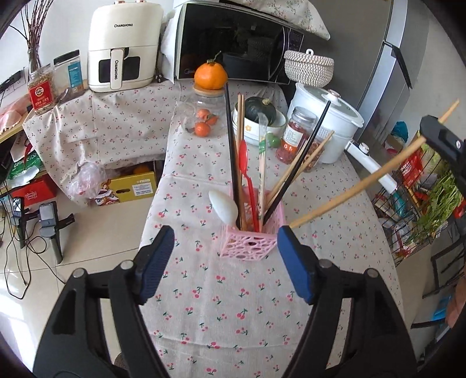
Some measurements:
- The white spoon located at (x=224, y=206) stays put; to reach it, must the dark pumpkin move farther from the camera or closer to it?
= closer
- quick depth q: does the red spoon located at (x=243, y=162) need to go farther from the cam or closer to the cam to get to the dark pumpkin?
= farther
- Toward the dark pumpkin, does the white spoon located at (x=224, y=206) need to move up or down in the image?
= up
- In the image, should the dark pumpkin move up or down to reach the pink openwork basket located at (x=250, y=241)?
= down
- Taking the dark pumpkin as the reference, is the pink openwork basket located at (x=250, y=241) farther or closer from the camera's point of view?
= closer
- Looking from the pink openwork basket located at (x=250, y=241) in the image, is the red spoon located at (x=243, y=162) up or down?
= up
